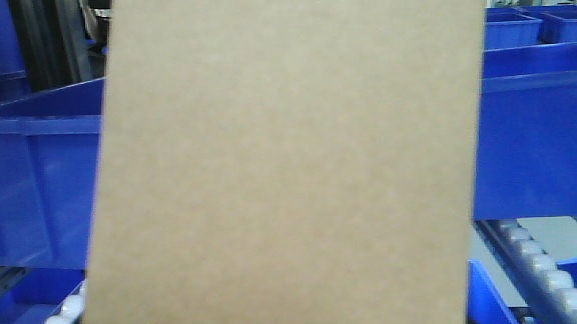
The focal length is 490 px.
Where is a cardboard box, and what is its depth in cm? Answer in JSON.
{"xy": [281, 209], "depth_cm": 7.5}
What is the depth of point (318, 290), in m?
0.07
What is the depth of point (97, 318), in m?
0.08
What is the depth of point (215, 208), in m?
0.08
